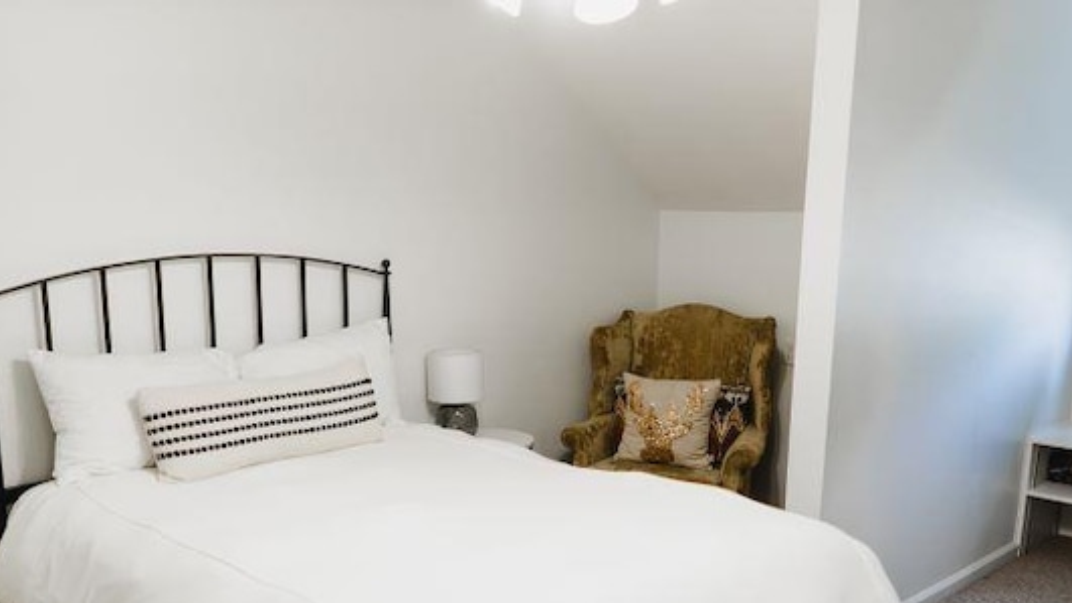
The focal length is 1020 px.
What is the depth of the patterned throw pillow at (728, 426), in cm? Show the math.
Edges: (724, 384), (718, 466)
True span ≈ 32.2 cm
Span in pixels = √((724 - 718)² + (466 - 384)²) = 82 px
Depth = focal length × true span / span in pixels = 1020 × 32.2 / 82 = 400.5 cm
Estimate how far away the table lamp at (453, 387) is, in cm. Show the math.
Edges: (453, 349), (453, 429)
True span ≈ 29.8 cm
Span in pixels = 429 - 349 = 80 px
Depth = focal length × true span / span in pixels = 1020 × 29.8 / 80 = 379.9 cm
